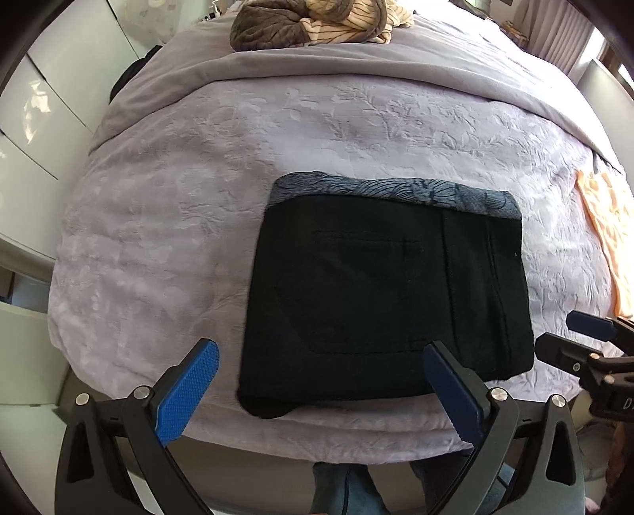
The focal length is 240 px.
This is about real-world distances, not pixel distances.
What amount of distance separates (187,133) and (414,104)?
0.371 metres

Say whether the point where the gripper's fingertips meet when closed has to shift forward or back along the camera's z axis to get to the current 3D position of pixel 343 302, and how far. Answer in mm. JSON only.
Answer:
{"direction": "forward", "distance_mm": 50}

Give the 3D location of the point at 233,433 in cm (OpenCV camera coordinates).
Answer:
(-9.0, 17.4, 20.6)

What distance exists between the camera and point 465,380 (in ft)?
0.242

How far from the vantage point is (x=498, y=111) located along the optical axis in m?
0.298

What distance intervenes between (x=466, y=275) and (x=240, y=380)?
8.29 inches

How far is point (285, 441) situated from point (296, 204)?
0.228 meters

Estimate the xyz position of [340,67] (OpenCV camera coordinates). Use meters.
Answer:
(0.040, -0.360, 0.323)

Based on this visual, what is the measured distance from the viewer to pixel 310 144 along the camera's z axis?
0.298 meters

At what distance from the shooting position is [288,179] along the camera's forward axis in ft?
0.734

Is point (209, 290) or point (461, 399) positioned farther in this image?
point (209, 290)

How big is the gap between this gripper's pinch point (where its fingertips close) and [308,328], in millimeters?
43

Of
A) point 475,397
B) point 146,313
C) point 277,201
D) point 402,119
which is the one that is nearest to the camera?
point 475,397

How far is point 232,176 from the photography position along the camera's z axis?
0.963 ft

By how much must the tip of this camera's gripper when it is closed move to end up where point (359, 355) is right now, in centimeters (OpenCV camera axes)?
(3.0, 2.7, 3.8)

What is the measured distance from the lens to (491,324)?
0.172 m

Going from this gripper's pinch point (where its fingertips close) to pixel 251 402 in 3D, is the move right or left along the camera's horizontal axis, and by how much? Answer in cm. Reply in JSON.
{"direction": "left", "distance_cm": 5.2}

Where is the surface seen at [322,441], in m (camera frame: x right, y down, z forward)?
(0.004, 0.168, 0.196)

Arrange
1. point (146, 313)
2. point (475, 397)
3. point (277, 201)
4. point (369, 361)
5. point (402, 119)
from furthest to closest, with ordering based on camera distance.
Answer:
point (402, 119), point (146, 313), point (277, 201), point (369, 361), point (475, 397)

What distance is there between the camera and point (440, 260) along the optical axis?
0.195 metres

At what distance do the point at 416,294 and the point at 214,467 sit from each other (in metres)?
1.137

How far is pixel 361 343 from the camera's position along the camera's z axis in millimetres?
171

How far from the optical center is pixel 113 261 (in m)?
0.276

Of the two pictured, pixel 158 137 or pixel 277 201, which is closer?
pixel 277 201

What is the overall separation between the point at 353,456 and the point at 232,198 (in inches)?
12.90

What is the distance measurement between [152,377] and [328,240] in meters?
0.259

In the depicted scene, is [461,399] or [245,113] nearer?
[461,399]
